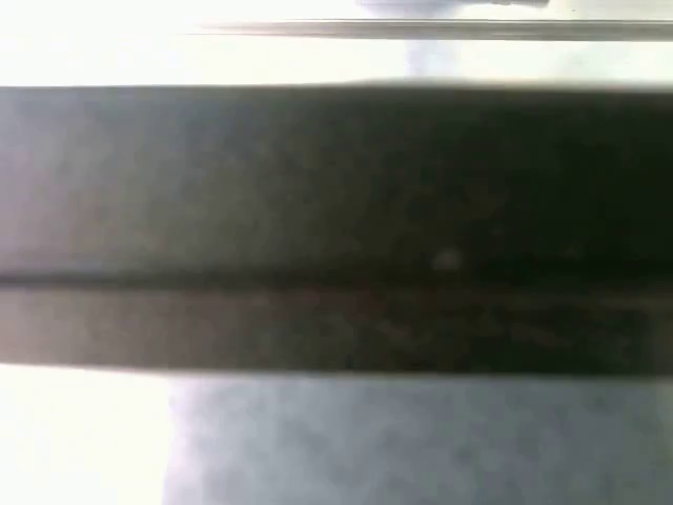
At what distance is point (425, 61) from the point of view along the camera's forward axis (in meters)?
0.20

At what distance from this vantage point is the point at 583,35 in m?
0.20

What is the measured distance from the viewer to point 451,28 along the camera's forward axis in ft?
0.66

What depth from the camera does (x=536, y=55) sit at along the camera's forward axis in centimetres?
19.9

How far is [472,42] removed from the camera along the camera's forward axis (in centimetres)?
20.1

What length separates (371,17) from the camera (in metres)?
0.20

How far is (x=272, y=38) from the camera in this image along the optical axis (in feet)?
0.67

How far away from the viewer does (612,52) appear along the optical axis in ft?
0.65
